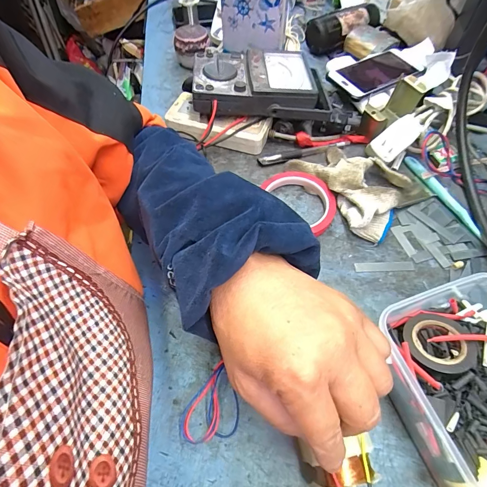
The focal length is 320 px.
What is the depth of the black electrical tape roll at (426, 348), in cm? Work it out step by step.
Endpoints: (408, 345), (478, 345)
Real span ≈ 6.0 cm
Span in the image = 478 - 408 = 70 px
Depth = focal length · real span / span in the image = 320 · 6.0 / 70 = 27.4 cm
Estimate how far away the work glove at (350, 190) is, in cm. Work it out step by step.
Endpoints: (287, 163), (387, 225)
Real span ≈ 15.2 cm
Span in the image = √((387 - 287)² + (225 - 163)²) = 118 px
Depth = focal length · real span / span in the image = 320 · 15.2 / 118 = 41.2 cm
